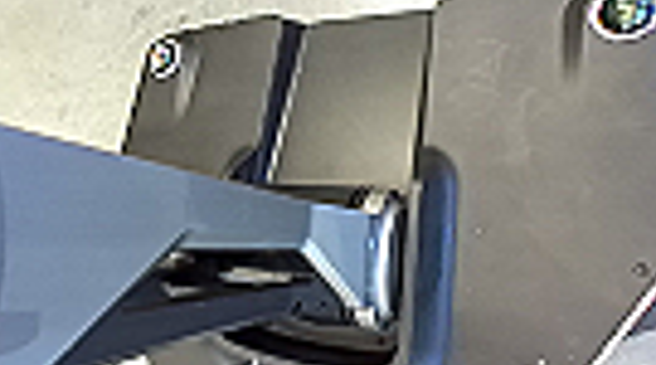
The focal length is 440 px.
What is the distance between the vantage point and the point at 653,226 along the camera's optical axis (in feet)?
1.140

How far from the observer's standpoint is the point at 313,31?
59.4cm

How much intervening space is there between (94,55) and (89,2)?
152 millimetres

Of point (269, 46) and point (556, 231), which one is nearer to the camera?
point (556, 231)

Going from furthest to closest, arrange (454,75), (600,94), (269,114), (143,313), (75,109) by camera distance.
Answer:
(75,109) → (269,114) → (454,75) → (600,94) → (143,313)

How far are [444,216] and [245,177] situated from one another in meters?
0.237

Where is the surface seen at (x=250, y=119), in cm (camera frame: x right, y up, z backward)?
(-9.5, 7.7, -53.5)

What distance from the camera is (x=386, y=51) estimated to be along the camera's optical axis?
21.12 inches

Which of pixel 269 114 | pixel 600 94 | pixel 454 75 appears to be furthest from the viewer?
pixel 269 114

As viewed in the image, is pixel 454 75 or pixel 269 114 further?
pixel 269 114

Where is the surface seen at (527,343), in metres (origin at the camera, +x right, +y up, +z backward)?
(0.161, -0.130, -0.355)

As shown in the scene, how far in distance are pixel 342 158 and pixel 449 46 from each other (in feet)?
0.540

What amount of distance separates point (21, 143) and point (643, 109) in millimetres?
437

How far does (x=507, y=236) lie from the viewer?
38.3 cm

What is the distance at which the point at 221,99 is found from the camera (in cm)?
56.2

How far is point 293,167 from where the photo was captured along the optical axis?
1.719 ft

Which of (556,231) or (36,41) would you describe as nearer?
(556,231)

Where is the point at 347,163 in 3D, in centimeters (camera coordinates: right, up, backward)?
(2.2, 2.2, -49.5)

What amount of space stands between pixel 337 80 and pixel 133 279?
1.425ft

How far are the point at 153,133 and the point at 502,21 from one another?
450 mm

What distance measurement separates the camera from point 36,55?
1150 millimetres

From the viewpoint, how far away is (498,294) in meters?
0.372

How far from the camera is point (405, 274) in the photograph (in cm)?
37.5
